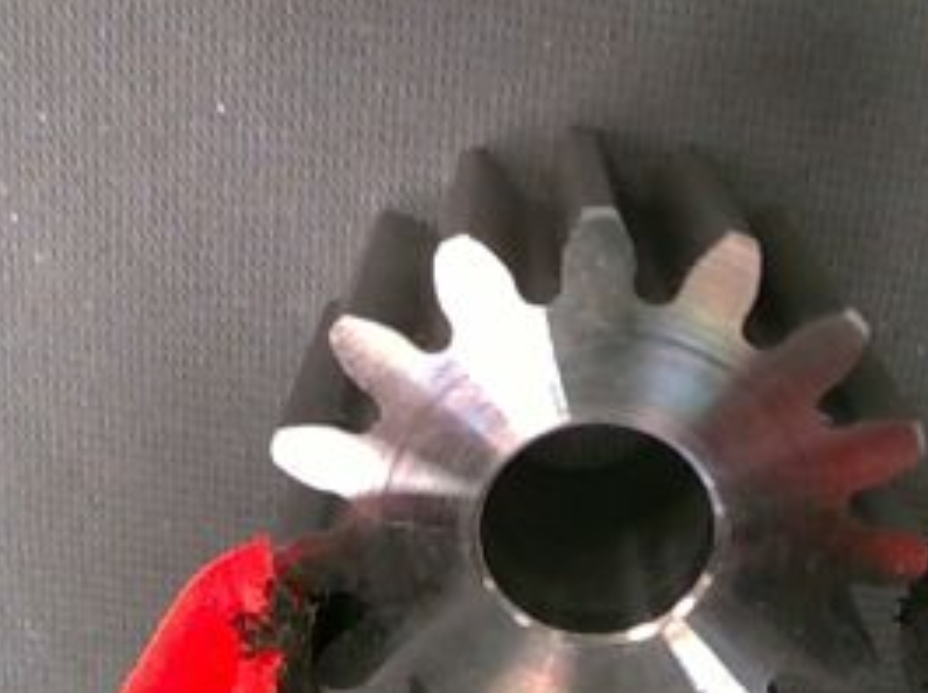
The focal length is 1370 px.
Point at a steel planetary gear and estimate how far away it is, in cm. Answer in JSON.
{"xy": [597, 533], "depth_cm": 9.0}
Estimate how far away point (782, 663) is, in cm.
8.9
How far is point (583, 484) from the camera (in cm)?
9.0
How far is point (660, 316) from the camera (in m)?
0.082
